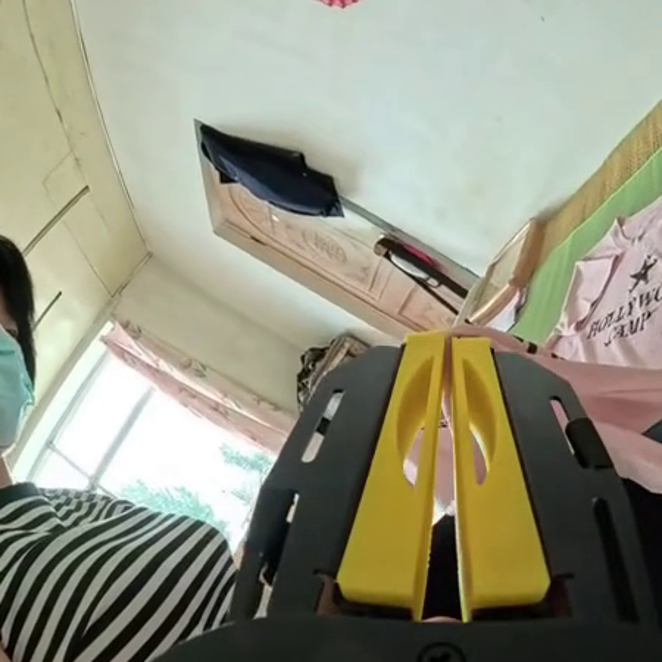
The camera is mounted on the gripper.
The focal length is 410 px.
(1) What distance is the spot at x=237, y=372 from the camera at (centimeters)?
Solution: About 340.2 centimeters
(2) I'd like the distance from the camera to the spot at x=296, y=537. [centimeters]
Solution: About 6.7 centimeters
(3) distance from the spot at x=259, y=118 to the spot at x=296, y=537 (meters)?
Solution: About 1.819 meters
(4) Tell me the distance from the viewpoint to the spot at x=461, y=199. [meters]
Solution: About 1.408 meters
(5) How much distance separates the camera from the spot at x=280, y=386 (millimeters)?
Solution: About 3382 millimeters
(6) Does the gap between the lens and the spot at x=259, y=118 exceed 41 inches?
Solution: Yes
